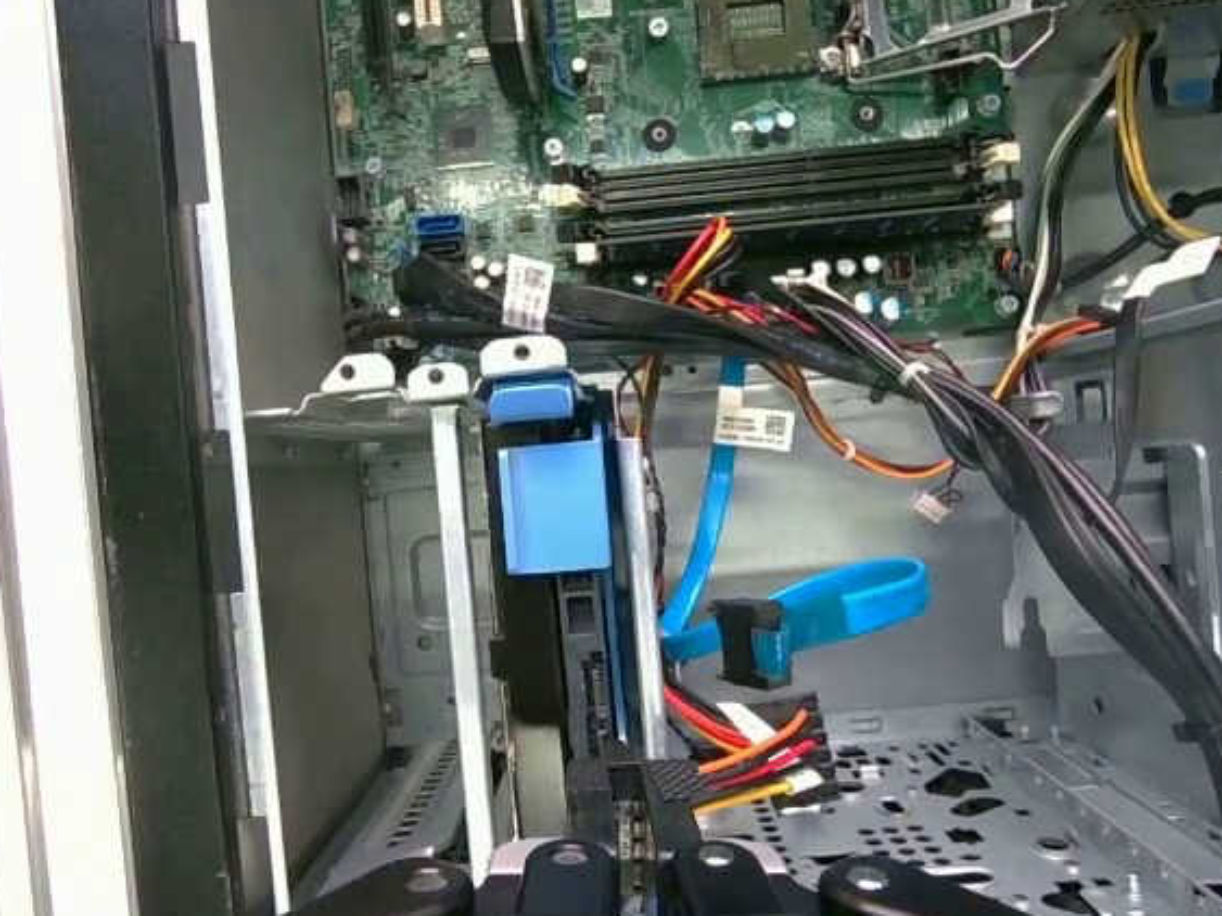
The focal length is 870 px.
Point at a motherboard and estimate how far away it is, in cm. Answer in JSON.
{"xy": [565, 103], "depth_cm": 31.3}
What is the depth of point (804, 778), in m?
0.183
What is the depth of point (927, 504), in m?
0.320
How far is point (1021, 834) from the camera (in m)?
0.237
